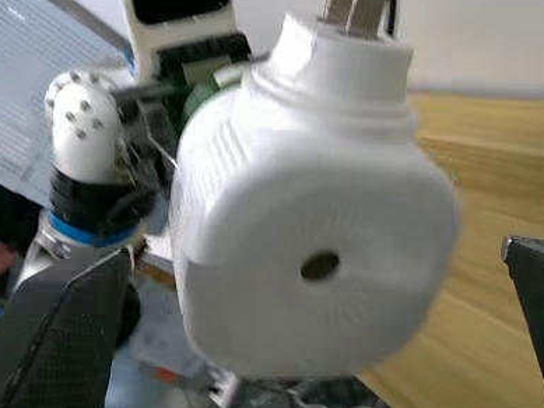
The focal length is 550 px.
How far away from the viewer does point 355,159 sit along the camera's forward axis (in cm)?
9.1

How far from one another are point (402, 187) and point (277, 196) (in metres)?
0.02

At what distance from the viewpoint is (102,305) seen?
0.289 ft

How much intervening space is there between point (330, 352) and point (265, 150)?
51mm

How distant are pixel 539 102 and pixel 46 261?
0.43 meters

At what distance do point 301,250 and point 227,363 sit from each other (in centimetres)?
3.4

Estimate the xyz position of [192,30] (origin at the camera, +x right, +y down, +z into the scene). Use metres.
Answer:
(-0.034, -0.074, 0.233)

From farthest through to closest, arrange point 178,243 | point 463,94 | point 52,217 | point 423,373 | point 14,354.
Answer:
point 463,94
point 423,373
point 52,217
point 178,243
point 14,354

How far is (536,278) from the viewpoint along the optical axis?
3.67 inches

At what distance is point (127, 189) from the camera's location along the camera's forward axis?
1.099ft

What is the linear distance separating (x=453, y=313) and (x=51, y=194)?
0.31 metres

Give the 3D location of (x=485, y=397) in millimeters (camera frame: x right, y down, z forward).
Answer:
(148, 134, 375)

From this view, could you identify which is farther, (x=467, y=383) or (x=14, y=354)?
(x=467, y=383)

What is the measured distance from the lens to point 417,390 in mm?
421

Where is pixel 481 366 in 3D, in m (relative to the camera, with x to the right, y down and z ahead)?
(0.151, 0.117, 0.390)

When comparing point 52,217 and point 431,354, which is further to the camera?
point 431,354

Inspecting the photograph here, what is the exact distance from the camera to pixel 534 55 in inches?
17.48

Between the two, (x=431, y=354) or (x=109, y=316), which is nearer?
(x=109, y=316)

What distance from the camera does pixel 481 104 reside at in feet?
1.78

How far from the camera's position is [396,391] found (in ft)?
1.43

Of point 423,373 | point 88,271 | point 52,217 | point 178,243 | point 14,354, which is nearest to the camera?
point 14,354

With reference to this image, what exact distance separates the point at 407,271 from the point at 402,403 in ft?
1.17

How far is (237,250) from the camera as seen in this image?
0.10 metres
